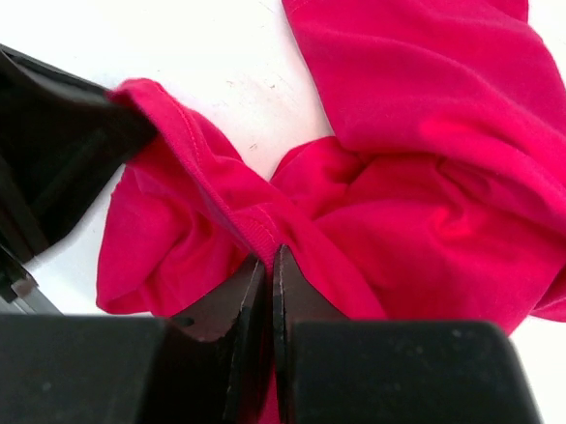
the spot at (451, 25) camera range ... 20.1 centimetres
the spot at (545, 265) camera range ... 14.9 centimetres
the spot at (428, 127) camera range ... 15.9 centimetres
the spot at (361, 218) camera range ... 18.4 centimetres
